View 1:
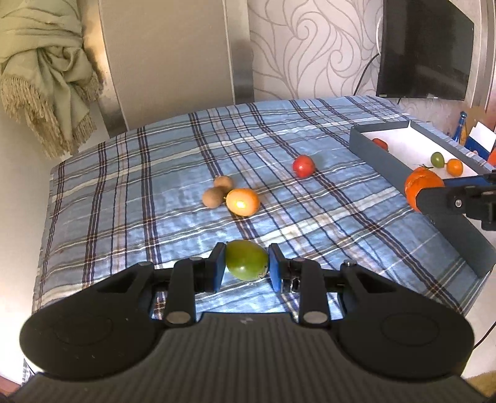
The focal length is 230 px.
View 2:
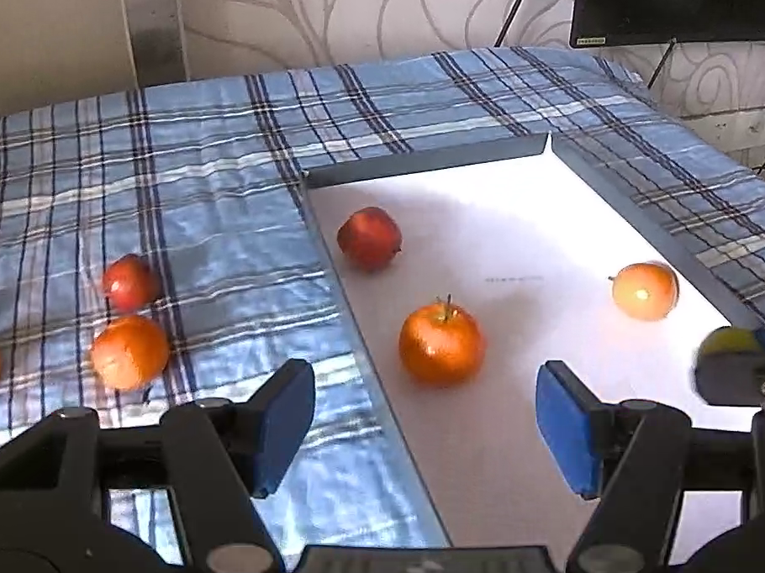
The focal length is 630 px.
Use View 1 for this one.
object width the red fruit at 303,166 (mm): 30
